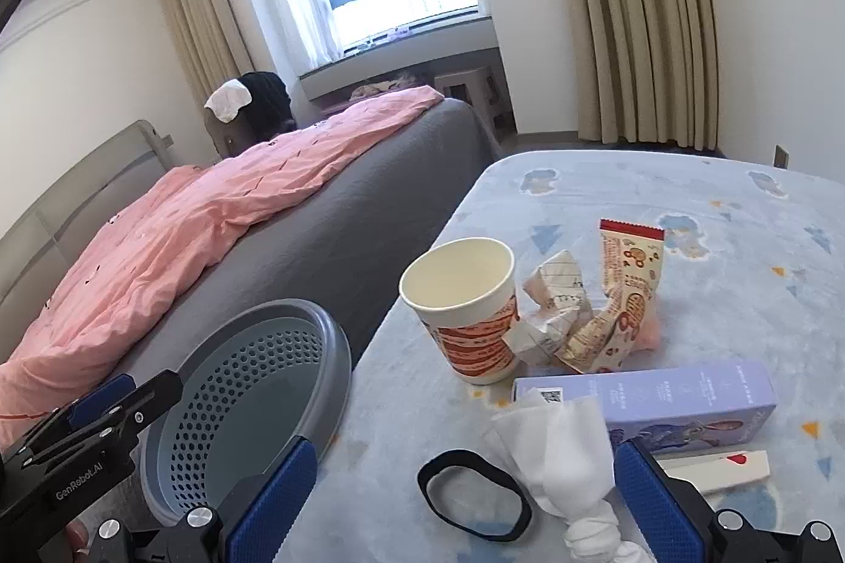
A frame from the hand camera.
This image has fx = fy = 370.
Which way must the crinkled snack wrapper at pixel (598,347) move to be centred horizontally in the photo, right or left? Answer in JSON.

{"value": "left"}

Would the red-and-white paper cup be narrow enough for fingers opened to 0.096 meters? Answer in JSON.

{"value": true}

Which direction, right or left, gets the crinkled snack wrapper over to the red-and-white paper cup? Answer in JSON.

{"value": "left"}

